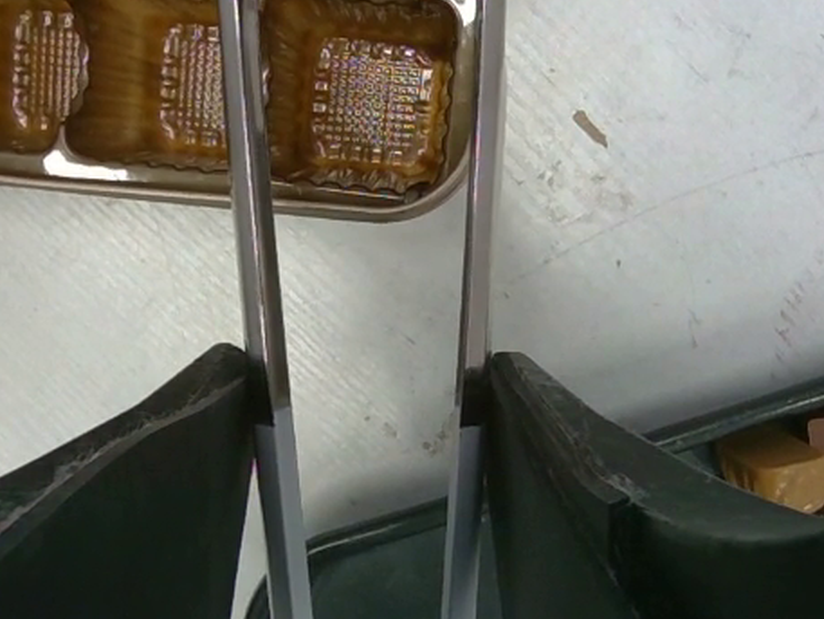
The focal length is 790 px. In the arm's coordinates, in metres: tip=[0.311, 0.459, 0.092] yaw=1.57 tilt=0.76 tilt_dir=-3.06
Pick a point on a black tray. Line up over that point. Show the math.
Black tray: at (374, 562)
Spot straight below the gripper: (391, 305)
Gap right in the image ≈ -0.006 m
Gap up in the image ≈ -0.079 m
Image right, in the arm's axes = (cos(yaw), sin(yaw)) = (cos(1.57), sin(1.57)) = (0.001, 1.000)
Image up, in the arm's axes = (-sin(yaw), cos(yaw)) = (-1.000, 0.001)
Move = gap right · image right + gap up · image up = -0.006 · (0.001, 1.000) + (-0.079) · (-1.000, 0.001) = (0.079, -0.006) m
New position = tip + move = (0.311, 0.459) + (0.079, -0.006) = (0.390, 0.453) m
Distance to move = √(0.079² + (-0.006)²) = 0.079 m
Lined up to begin with (within 0.02 m)? 0.079 ≥ 0.02, so no
